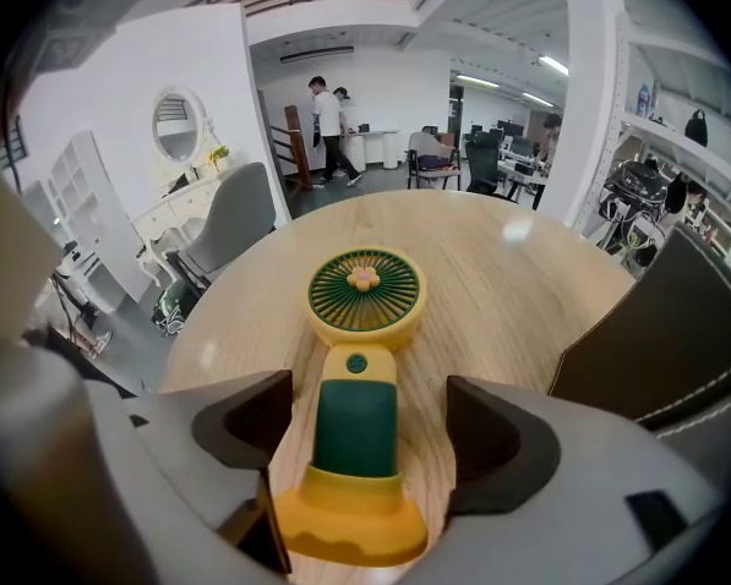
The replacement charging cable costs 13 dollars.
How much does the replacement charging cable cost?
13 dollars
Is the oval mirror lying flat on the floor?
No, the oval mirror is upright on the white dressing table.
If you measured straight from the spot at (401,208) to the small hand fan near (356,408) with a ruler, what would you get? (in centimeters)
27.8 cm
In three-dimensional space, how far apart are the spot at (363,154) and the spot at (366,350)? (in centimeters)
422.0 cm
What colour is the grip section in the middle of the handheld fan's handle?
Dark green
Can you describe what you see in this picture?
A yellow and green handheld fan stands on a round wooden table between two gripper fingers, with chairs, a white dressing table and people in an office-like room behind it.
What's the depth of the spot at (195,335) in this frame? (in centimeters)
13.9 cm
